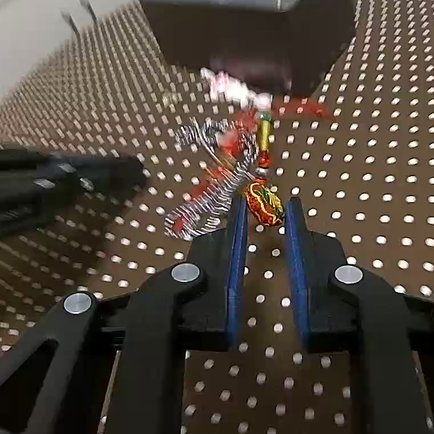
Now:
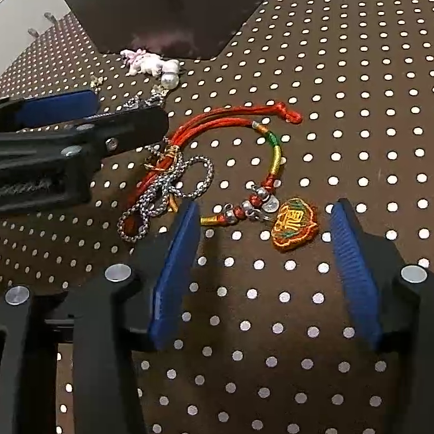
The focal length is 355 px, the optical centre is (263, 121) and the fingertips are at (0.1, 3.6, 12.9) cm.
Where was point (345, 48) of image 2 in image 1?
[416, 100]
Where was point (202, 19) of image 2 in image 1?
[298, 57]
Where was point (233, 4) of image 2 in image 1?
[324, 46]
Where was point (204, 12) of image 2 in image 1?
[300, 50]
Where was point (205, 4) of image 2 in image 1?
[302, 43]
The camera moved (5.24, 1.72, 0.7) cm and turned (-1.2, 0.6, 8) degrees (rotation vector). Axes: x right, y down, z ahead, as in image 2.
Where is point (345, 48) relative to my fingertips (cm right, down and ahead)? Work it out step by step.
In image 1: (416, 100)
Lens distortion: too large to triangulate
Estimated depth ≈ 18.9 cm
Right of the camera ≈ 4.5 cm
Down from the camera ≈ -4.0 cm
Offset = (right, down, depth) − fingertips = (4.5, -4.0, 18.9) − (0.1, 3.6, 12.9) = (4.4, -7.6, 6.0) cm
If I closed now, would that point be between the fingertips? no
